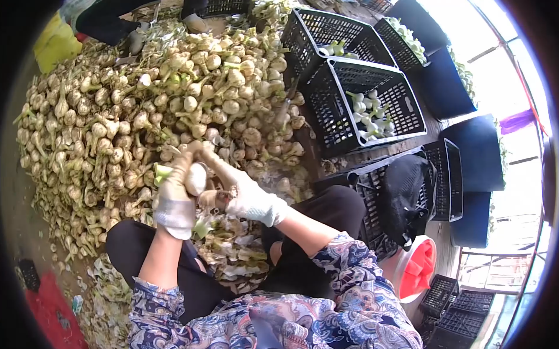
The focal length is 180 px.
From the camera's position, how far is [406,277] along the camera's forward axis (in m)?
0.379

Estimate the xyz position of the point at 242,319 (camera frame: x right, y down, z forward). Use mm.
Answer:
(-49, 191, 181)

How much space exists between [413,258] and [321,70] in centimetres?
67.5

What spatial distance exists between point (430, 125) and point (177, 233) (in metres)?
1.482

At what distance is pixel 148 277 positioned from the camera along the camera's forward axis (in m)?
0.205

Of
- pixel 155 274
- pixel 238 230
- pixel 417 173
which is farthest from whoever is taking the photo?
pixel 238 230

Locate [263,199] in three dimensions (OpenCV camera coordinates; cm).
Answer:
(-2.5, 3.9, 28.4)

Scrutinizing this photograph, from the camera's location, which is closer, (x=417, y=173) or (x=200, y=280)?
(x=200, y=280)

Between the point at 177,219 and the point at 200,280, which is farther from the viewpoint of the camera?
the point at 200,280

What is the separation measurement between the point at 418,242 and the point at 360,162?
0.398m

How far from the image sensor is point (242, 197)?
0.884ft

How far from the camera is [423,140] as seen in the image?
34.09 inches

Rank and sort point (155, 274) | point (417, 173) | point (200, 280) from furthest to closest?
point (417, 173) → point (200, 280) → point (155, 274)

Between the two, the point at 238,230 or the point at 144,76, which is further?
the point at 238,230

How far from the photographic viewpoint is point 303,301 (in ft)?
0.735

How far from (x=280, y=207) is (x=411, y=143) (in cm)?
95.3

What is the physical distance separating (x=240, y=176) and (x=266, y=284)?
350mm

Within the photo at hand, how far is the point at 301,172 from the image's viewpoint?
0.721 metres

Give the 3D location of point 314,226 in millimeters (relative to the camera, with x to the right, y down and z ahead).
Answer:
(59, 87, 295)

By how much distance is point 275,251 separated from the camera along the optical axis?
0.573 meters

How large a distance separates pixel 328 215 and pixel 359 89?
0.612 m

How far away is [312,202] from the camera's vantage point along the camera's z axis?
39.3 centimetres

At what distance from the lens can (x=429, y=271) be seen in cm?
47.8
